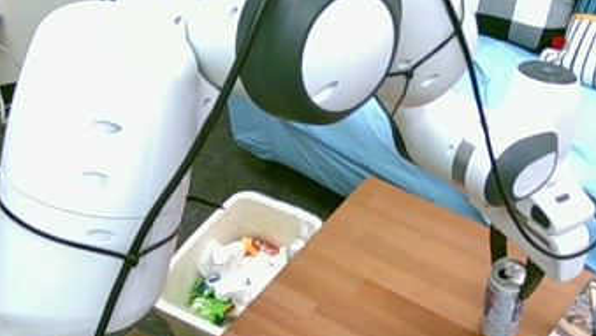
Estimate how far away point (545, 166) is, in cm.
75.8
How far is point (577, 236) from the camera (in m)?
0.84
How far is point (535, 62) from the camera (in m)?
0.78
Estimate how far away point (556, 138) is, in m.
0.76
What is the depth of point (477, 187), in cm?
75.3
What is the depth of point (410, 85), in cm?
55.8
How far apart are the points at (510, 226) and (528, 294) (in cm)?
11.2
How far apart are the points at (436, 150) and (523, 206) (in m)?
0.15
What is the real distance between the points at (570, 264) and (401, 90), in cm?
39.4
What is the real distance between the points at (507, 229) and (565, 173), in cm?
12.9
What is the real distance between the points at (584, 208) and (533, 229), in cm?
7.6
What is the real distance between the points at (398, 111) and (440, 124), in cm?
5.7
